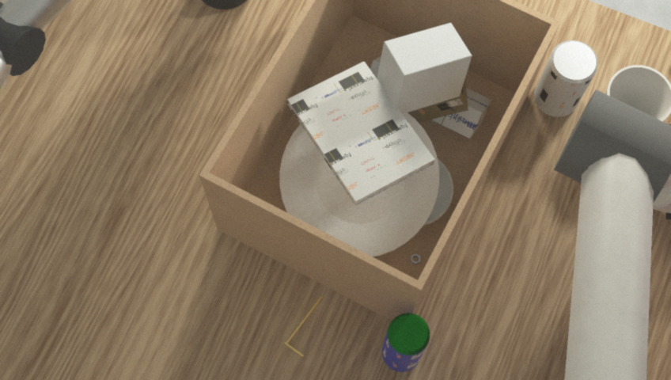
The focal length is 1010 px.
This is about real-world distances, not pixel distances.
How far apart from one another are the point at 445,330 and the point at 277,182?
31.7cm

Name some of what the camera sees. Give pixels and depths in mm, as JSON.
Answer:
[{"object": "box", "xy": [423, 67], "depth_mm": 1271}, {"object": "book", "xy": [360, 133], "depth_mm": 1305}, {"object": "can", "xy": [405, 342], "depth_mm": 1244}]

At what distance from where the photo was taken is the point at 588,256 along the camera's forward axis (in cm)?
105.6

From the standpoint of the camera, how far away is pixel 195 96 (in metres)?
1.50

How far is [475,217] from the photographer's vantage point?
1440mm

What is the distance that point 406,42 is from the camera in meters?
1.29

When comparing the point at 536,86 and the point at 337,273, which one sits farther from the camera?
the point at 536,86

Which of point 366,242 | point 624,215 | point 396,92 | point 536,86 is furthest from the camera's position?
point 536,86

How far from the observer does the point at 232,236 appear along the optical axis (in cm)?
142.2

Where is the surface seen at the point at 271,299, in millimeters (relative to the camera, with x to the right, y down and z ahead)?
(-88, 151, 1397)

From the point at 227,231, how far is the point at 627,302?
1.961 ft

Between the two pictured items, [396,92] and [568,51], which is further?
[568,51]

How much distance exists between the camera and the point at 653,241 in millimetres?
1431

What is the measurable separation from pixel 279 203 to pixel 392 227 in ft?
0.56

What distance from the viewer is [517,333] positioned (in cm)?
138.5

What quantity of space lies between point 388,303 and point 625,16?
0.61m

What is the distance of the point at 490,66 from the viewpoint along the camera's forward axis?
146.9 centimetres

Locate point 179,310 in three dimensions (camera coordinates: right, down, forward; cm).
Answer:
(-21.5, 16.6, 139.1)
